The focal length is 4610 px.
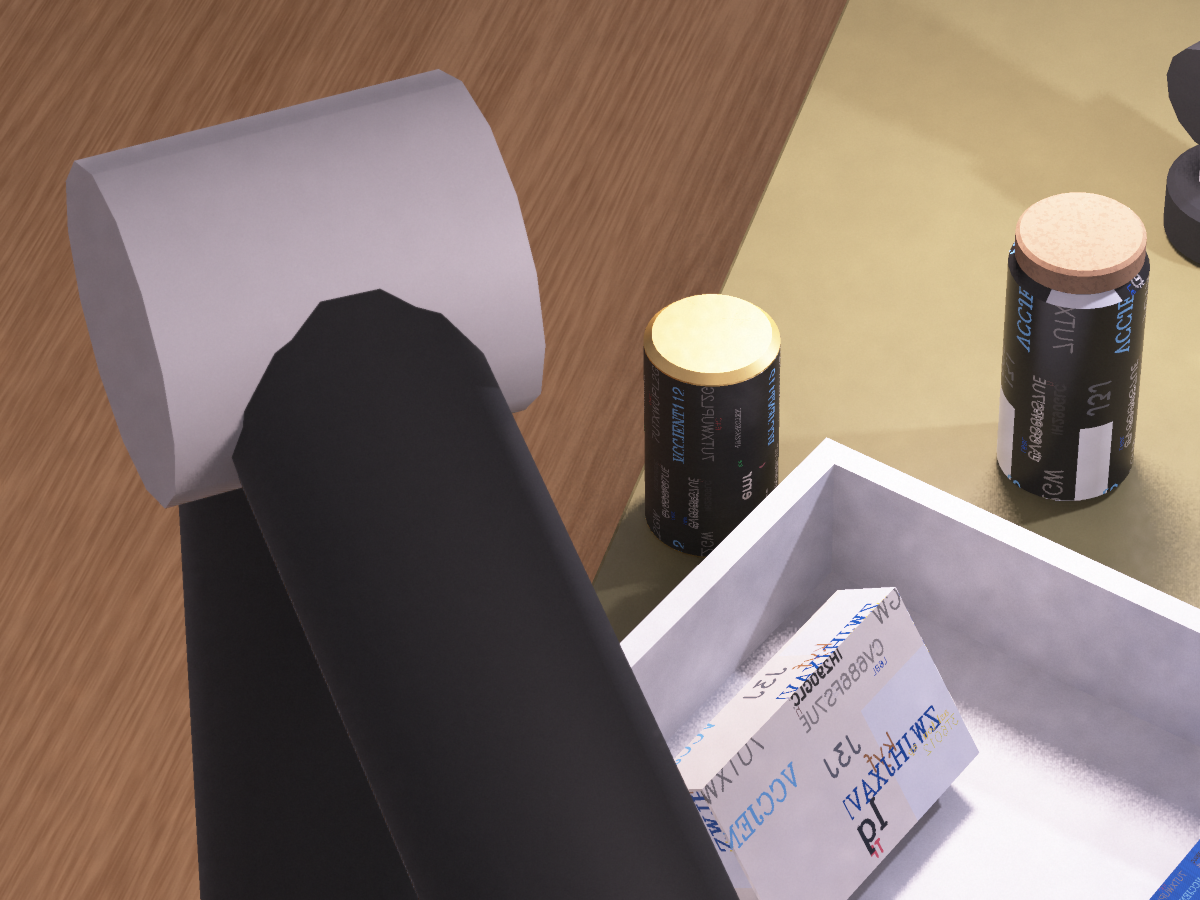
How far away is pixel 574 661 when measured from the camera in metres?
1.190

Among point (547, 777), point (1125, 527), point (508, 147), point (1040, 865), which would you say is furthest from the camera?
point (508, 147)

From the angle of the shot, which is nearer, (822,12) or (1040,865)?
(1040,865)

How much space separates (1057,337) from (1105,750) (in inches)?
8.02

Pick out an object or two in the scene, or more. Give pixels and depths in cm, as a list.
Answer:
- box (827, 753): 207.5 cm

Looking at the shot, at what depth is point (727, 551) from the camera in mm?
2170

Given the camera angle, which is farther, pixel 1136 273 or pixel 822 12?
pixel 822 12

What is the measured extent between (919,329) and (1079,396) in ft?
0.563

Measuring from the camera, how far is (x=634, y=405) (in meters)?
3.456

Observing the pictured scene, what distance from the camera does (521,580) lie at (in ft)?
3.937

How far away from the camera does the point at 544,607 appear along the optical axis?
1.198 metres

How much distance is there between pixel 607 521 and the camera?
3363 millimetres

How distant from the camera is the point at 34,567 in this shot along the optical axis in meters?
3.335

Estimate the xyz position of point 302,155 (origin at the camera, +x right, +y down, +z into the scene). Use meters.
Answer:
(-0.081, -0.080, 1.256)

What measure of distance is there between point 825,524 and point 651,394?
0.348 ft

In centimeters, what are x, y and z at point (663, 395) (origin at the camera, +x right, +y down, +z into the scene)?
(3.0, -2.6, 221.0)

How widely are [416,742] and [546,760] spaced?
37 millimetres

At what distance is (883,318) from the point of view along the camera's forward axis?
2407 mm
